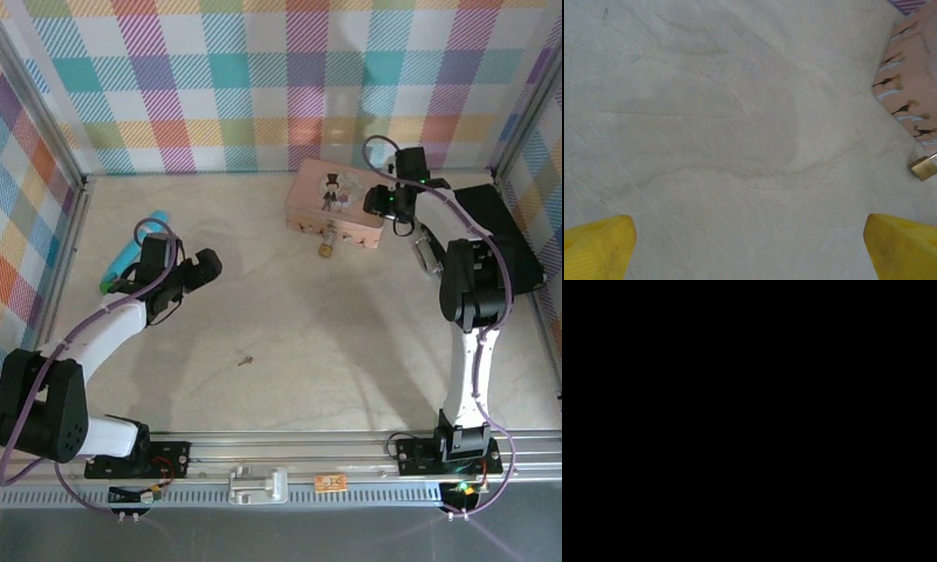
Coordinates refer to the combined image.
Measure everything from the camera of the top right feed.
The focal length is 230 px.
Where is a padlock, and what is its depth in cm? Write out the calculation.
Location: (925, 166)
Endpoints: (921, 158), (931, 176)
Size in the image = √((931 − 921)² + (176 − 158)²) = 21 px
True size ≈ 2.8 cm
Depth = focal length × true size / size in the image = 230 × 2.8 / 21 = 30.7 cm
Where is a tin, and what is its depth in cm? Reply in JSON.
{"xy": [911, 70], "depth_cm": 27.3}
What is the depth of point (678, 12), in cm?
21.0
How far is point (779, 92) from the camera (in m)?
0.245
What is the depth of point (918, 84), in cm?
26.9
